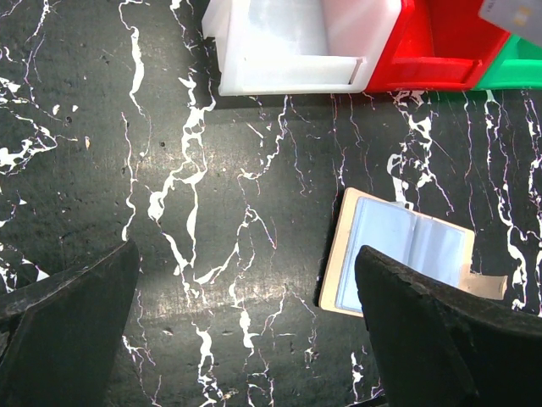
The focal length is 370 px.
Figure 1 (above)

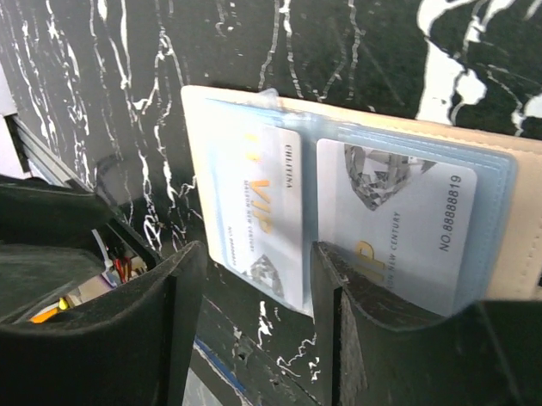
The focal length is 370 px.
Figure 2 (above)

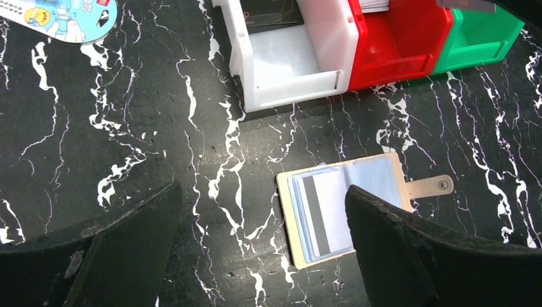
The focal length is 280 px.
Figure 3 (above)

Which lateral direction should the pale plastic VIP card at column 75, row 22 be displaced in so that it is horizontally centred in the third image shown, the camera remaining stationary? Right
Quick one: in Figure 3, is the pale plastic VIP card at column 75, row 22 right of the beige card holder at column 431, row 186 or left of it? Left
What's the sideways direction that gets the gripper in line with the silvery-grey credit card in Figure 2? Right
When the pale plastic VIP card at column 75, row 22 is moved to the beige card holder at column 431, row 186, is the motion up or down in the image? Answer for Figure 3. Down
